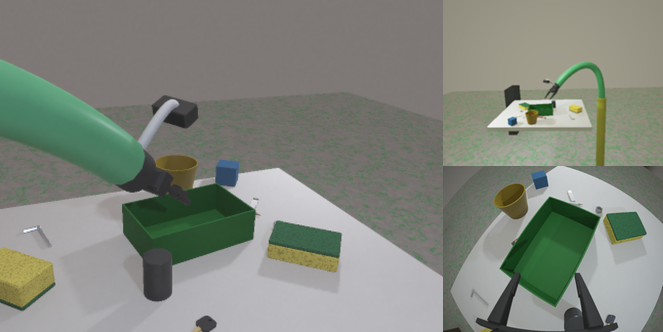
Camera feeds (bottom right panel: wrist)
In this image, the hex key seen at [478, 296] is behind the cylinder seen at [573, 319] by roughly 7.8 cm.
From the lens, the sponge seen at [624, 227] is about 21.2 cm away.
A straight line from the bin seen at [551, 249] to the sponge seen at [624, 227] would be 19.0 cm long.
